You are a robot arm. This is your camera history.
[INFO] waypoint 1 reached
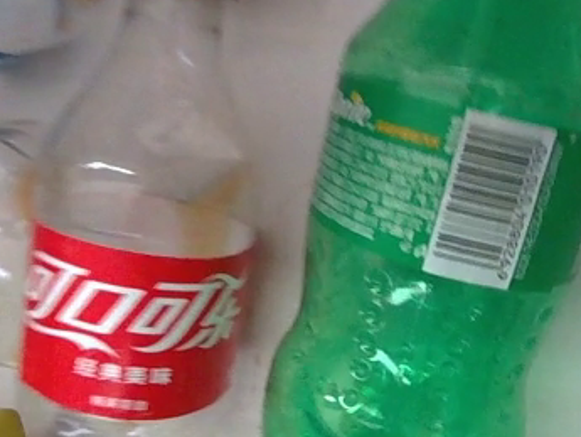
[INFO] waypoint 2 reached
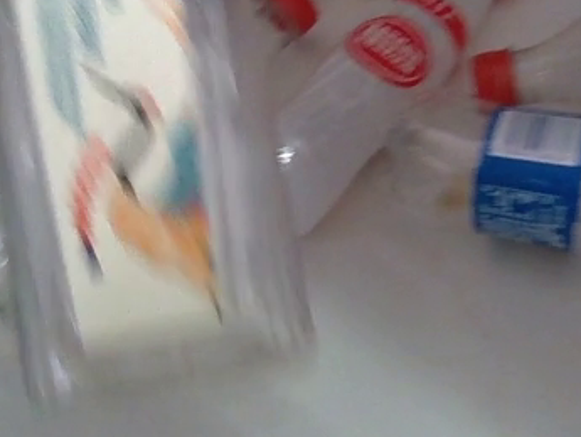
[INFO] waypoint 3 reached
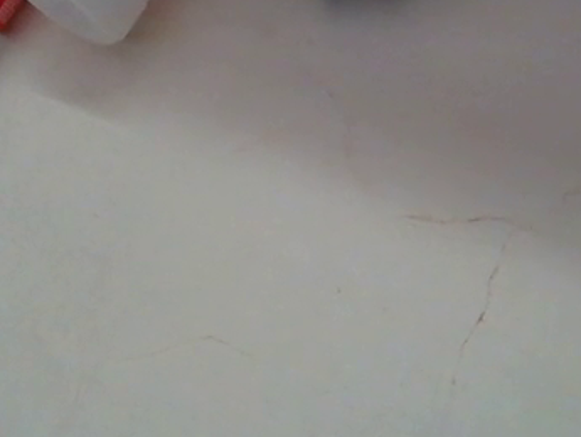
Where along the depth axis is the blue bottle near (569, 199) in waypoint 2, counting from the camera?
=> Somewhere near 0.246 m.
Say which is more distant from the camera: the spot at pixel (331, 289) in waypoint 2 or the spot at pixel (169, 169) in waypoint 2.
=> The spot at pixel (331, 289) in waypoint 2 is further away.
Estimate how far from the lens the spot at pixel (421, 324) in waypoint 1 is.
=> Looks like 0.129 m.
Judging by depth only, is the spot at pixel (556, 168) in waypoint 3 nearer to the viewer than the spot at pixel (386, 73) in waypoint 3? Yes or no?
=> Yes
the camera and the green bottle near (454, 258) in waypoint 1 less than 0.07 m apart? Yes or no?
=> No
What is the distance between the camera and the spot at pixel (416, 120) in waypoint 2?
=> 0.288 m from the camera.
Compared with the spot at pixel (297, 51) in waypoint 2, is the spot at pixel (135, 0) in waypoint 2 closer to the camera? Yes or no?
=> Yes
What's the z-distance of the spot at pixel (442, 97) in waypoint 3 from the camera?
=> Roughly 0.248 m from the viewpoint.
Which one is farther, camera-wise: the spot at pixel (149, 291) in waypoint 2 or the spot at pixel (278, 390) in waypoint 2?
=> Farther: the spot at pixel (278, 390) in waypoint 2
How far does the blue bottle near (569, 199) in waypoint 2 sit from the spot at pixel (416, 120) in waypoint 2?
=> They're about 0.075 m apart.
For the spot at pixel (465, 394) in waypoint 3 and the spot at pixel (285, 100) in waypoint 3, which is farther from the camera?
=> Looks like the spot at pixel (285, 100) in waypoint 3.
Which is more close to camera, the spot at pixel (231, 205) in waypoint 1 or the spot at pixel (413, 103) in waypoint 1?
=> The closer one is the spot at pixel (413, 103) in waypoint 1.
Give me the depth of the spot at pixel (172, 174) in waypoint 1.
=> About 0.174 m from the camera.
